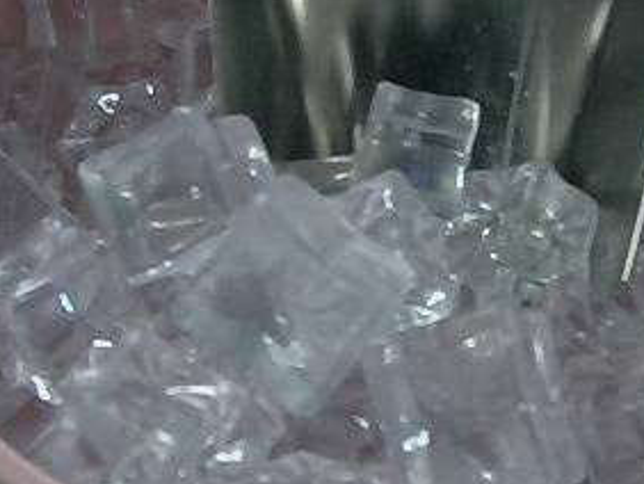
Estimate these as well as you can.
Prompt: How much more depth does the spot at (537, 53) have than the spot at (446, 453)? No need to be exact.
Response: 50 millimeters

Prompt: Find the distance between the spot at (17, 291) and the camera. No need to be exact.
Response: 175 millimeters

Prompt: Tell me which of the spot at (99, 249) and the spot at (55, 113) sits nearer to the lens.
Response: The spot at (99, 249)

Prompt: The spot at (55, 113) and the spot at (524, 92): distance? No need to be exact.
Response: 93 millimeters

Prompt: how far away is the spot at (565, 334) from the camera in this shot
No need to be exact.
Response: 184 millimeters

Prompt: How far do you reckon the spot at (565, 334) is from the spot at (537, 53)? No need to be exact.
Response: 60 millimeters

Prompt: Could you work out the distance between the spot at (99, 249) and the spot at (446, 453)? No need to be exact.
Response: 66 millimeters

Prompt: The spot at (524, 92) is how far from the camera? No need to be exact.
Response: 211 millimeters

